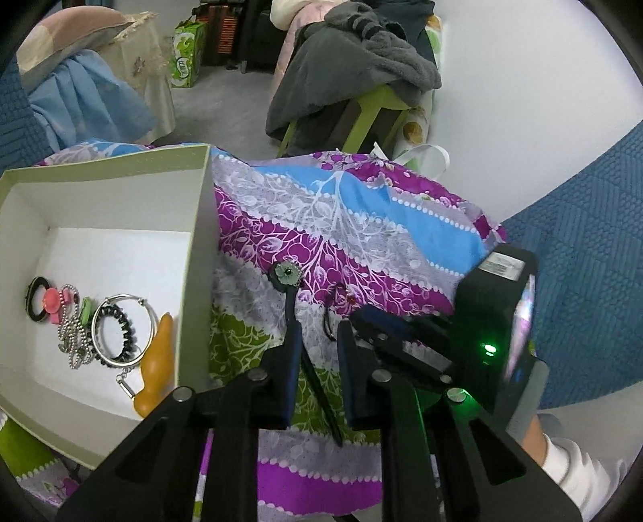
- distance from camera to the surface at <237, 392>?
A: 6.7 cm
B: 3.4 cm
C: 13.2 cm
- A: 6.7 cm
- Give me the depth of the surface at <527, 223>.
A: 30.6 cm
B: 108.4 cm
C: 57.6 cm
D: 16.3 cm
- A: 30.6 cm
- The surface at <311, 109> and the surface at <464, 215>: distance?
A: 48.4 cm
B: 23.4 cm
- A: 48.4 cm
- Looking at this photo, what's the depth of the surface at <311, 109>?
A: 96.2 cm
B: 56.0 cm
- B: 56.0 cm
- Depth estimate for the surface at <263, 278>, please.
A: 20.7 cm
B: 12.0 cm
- A: 20.7 cm
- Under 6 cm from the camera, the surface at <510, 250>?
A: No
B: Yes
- A: No
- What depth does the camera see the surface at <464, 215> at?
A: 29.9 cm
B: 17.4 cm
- A: 29.9 cm
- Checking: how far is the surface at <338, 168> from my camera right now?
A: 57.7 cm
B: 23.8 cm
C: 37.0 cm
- C: 37.0 cm
